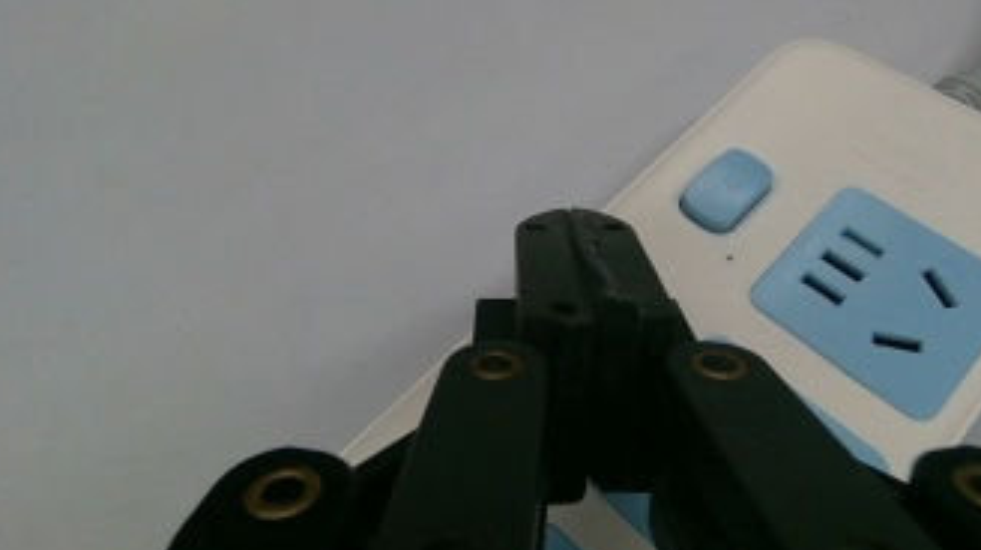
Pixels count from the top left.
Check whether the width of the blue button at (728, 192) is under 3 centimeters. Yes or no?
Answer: Yes
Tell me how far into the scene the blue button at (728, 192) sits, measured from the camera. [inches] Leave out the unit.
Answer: 5
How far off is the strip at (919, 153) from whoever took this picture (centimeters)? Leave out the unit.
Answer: 12
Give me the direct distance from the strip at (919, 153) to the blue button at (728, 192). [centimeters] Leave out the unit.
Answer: 4
